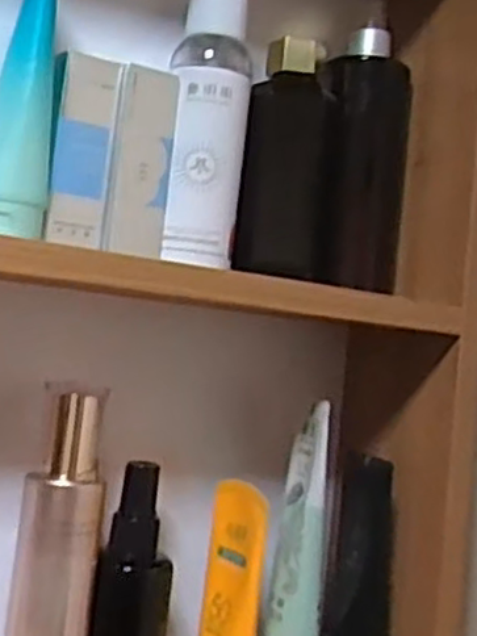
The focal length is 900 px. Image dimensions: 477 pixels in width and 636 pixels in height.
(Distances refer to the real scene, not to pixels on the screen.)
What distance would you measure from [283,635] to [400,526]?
0.302 ft

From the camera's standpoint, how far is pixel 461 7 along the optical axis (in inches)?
21.84

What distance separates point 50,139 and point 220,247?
0.113 metres

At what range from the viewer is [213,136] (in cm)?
50.6

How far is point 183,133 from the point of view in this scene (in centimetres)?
50.6

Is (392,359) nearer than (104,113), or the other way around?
(104,113)

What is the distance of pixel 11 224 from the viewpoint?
0.448 meters

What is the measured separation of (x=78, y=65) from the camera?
1.608 ft

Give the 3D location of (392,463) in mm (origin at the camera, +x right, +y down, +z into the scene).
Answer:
(91, 85, 552)

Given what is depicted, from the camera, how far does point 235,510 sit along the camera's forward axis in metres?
0.526

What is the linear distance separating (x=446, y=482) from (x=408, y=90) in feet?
0.811

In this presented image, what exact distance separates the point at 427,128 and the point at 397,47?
66mm

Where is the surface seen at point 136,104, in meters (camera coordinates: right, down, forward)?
(-0.057, -0.119, 0.492)

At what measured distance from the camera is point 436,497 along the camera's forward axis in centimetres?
53.3

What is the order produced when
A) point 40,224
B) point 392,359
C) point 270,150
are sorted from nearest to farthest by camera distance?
point 40,224, point 270,150, point 392,359

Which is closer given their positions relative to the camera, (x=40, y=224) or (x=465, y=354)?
(x=40, y=224)

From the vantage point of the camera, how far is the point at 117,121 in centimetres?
49.0

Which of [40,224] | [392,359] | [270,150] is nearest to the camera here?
[40,224]

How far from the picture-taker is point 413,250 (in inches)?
22.61

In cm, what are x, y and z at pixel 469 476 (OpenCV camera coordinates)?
(13.0, 8.8, 53.1)

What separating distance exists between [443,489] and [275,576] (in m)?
0.109

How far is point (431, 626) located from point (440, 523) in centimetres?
5.8

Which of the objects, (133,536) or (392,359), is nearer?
(133,536)
